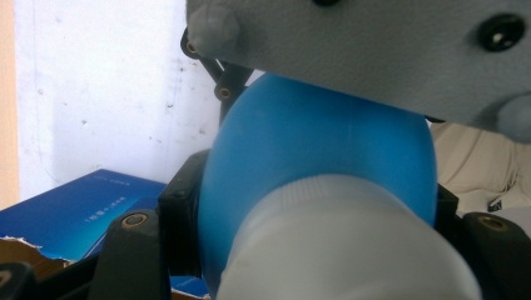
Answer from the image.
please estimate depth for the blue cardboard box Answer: ~23.2 centimetres
